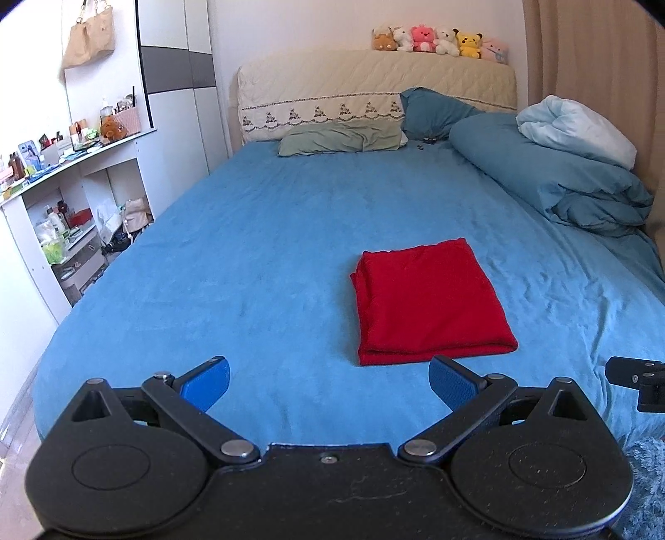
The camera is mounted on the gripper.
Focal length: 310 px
Q: depth from camera for the spot at <492, 109>
A: approximately 1.51 meters
Q: depth from camera for the spot at <523, 80>
A: approximately 1.28 meters
Q: depth from camera for the spot at <449, 89>
A: approximately 1.49 meters
Q: depth from camera for the spot at <321, 229>
A: approximately 0.73 meters
Q: depth from camera for the spot at <317, 145>
A: approximately 1.40 meters
